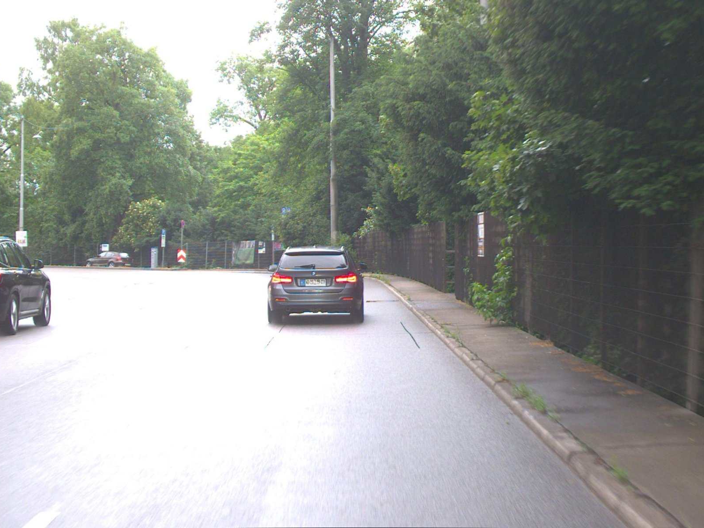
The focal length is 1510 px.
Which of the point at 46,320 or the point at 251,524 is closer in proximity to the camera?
the point at 251,524

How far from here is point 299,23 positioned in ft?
247

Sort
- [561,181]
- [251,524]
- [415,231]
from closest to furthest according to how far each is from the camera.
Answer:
1. [251,524]
2. [561,181]
3. [415,231]

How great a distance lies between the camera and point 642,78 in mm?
11671

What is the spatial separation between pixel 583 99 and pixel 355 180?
214 feet

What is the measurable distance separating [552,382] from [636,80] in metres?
3.93

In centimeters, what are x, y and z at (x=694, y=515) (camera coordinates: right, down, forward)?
(175, 127, 768)

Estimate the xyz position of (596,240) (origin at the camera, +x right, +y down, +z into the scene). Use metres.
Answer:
(2.78, -0.26, 17.11)

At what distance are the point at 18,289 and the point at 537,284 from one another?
8.31 metres

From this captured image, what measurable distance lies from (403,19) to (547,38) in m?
65.3

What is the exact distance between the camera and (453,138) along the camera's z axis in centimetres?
3133

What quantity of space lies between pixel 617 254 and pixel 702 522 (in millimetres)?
8531

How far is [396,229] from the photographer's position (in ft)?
217

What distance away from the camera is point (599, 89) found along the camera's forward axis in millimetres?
12878

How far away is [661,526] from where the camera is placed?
25.1 feet

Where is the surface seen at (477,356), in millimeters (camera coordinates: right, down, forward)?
(1549, 1136, 18673)

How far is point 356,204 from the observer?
3084 inches

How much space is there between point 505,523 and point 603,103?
705cm

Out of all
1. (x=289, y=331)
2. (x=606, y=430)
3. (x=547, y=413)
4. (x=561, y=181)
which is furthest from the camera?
(x=289, y=331)

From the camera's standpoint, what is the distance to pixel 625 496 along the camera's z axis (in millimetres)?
8435

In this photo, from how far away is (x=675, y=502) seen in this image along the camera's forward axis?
8.16 m

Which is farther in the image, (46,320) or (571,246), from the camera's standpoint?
(46,320)
